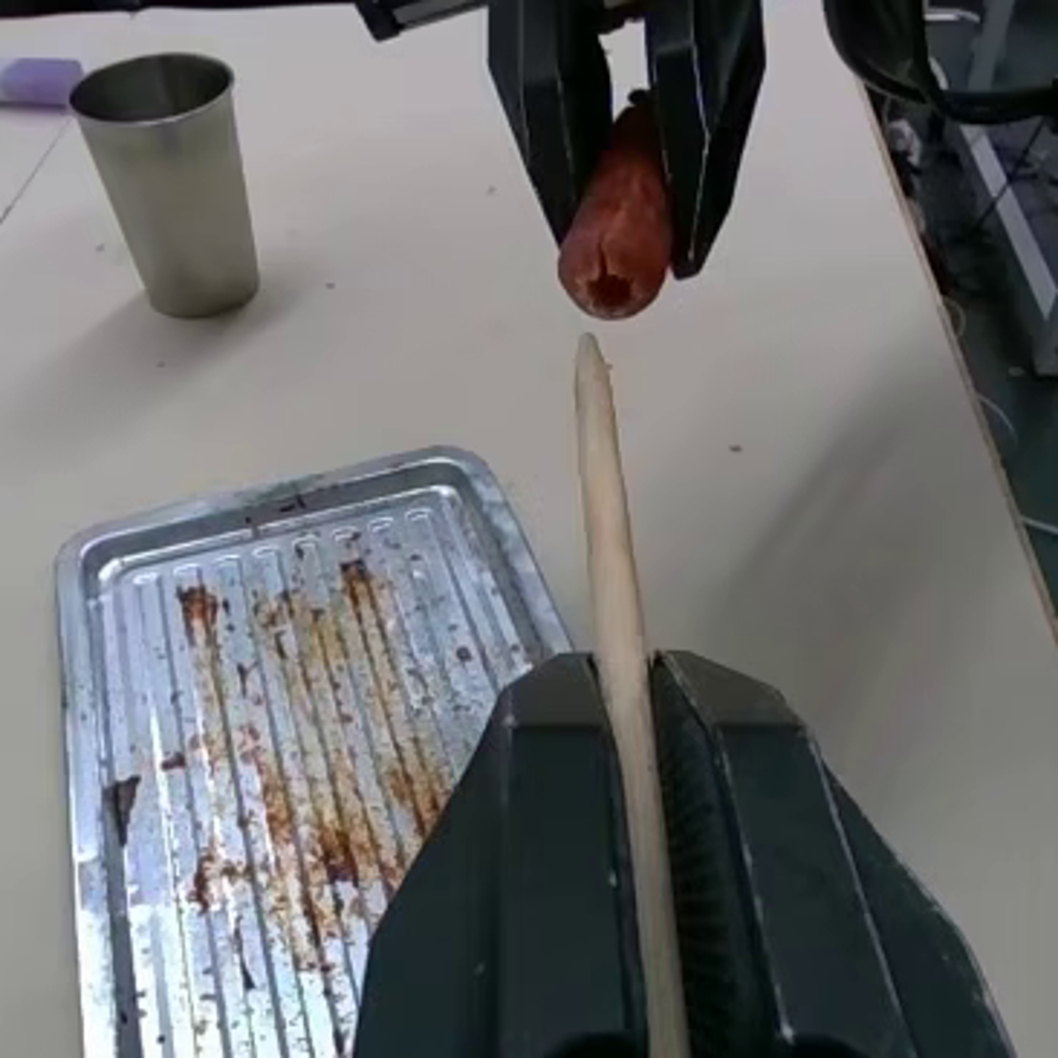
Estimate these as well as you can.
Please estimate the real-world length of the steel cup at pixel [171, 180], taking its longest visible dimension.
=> ~3.7 in
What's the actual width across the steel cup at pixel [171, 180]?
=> ~1.9 in
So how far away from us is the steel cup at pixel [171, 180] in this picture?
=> ~16.0 in
